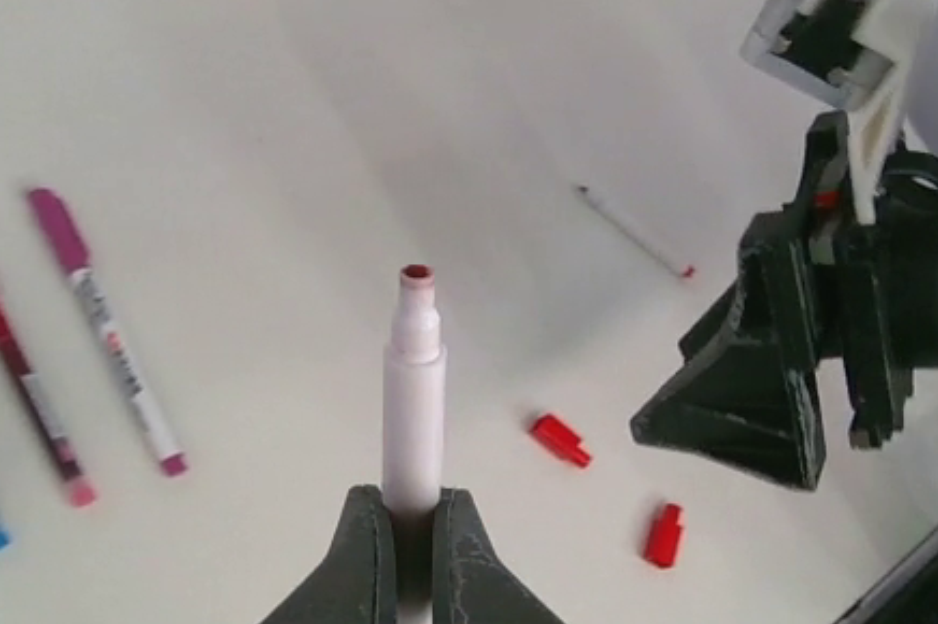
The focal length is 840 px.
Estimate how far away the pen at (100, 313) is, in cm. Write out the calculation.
True span ≈ 14.2 cm
Opposite edges: (39, 188), (180, 474)
Span in pixels = sqrt((180 - 39)^2 + (474 - 188)^2) = 319 px
Depth = focal length * true span / span in pixels = 840 * 14.2 / 319 = 37.4 cm
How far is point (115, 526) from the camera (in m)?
0.35
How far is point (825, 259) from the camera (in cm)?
25.6
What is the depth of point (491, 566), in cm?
10.6
